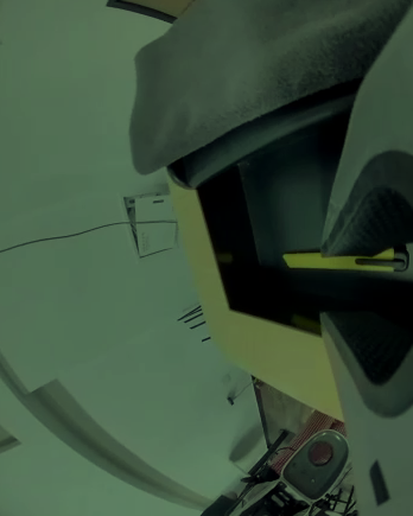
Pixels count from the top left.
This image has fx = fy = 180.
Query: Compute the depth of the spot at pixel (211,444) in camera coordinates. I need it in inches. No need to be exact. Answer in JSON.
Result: {"answer_in": 47}
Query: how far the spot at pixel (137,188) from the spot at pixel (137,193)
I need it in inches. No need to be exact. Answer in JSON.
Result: {"answer_in": 1}
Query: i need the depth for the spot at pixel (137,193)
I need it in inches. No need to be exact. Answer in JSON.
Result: {"answer_in": 32}
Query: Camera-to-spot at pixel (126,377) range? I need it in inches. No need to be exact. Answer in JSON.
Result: {"answer_in": 34}
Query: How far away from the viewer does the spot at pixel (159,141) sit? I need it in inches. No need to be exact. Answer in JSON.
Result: {"answer_in": 4}
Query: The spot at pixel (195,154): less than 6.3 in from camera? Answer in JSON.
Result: {"answer": true}
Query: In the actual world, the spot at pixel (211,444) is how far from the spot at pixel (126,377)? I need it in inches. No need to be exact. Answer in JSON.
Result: {"answer_in": 49}
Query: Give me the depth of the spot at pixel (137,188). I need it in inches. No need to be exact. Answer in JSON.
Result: {"answer_in": 32}
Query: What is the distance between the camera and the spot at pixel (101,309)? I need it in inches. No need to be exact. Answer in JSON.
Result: {"answer_in": 29}
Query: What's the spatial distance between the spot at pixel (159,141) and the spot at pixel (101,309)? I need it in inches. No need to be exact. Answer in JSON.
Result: {"answer_in": 33}
